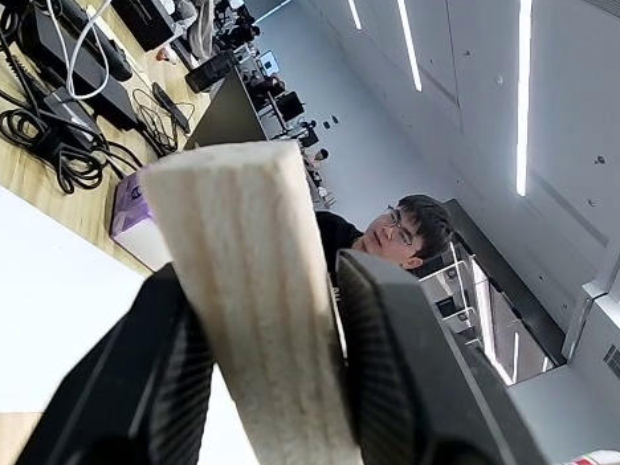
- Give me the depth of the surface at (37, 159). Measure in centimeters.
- 43.6 centimeters.
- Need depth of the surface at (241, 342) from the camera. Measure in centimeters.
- 7.2 centimeters.
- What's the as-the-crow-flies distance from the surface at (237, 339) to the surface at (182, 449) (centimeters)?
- 2.0 centimeters.
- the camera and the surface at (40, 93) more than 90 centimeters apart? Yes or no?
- No.
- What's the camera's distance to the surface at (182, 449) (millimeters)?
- 63 millimeters.
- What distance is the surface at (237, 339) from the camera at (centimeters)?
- 7.2 centimeters.
